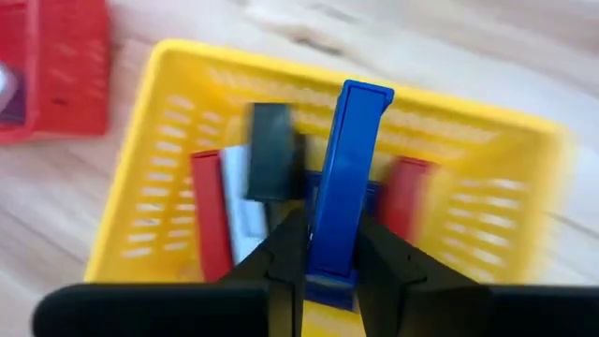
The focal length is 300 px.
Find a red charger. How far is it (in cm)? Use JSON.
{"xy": [211, 209], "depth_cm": 13.4}
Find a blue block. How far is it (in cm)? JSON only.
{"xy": [365, 99], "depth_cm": 9.1}
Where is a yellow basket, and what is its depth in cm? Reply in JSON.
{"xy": [493, 146], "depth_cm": 11.7}
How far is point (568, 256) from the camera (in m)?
0.144
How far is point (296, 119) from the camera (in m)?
0.142
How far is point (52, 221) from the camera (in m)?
0.189
